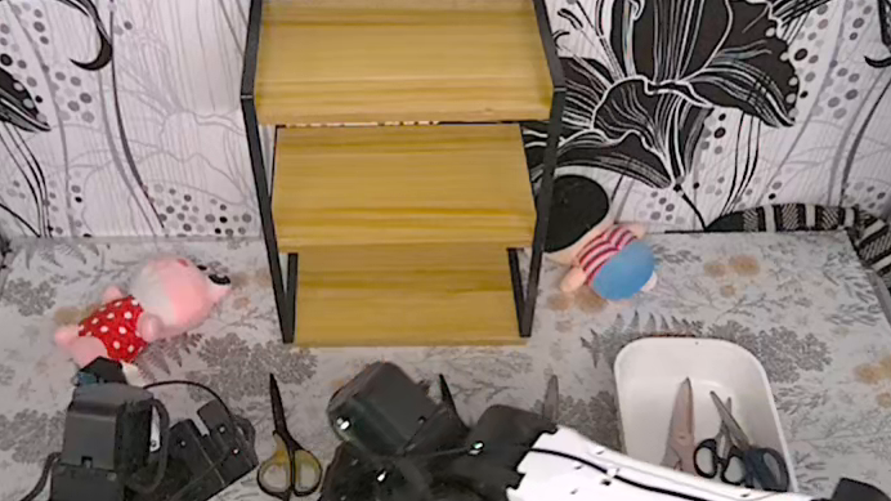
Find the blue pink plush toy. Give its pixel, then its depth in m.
(617, 264), 1.138 m
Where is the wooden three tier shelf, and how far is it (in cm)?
(401, 138), 113.4 cm
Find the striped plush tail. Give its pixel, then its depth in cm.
(871, 232), 123.4 cm
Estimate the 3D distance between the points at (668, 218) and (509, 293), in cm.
25.8
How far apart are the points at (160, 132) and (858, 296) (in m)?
0.892
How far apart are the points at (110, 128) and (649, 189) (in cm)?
68.3
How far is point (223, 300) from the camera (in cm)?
114.9
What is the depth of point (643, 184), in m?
1.209
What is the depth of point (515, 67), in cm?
93.6
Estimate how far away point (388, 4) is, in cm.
101.6
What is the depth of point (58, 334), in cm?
107.7
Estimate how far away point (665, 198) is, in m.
1.232
